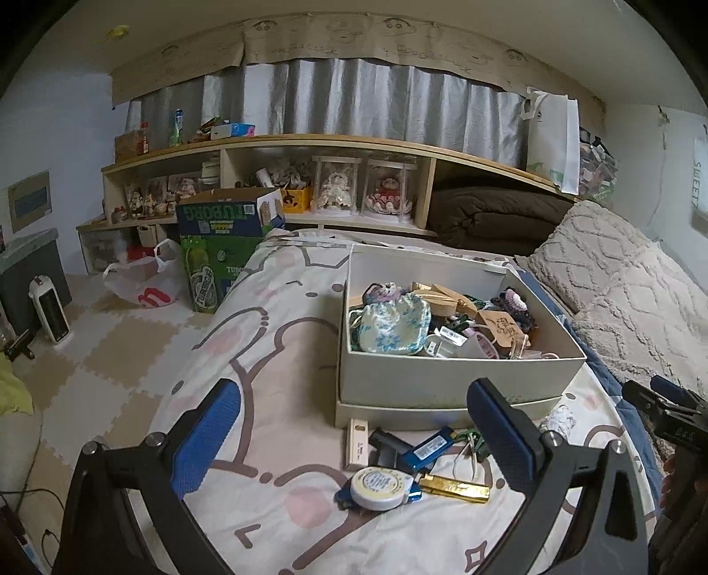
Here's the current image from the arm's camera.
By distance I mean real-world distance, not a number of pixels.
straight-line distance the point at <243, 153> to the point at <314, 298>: 74.2 centimeters
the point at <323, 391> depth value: 32.4 centimeters
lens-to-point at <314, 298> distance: 49.5 centimeters
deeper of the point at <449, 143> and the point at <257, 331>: the point at <449, 143>
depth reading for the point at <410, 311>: 33.4 centimeters
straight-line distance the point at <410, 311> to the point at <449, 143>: 99.4 centimeters
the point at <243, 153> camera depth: 85.4 centimeters
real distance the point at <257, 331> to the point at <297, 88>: 104.2 centimeters
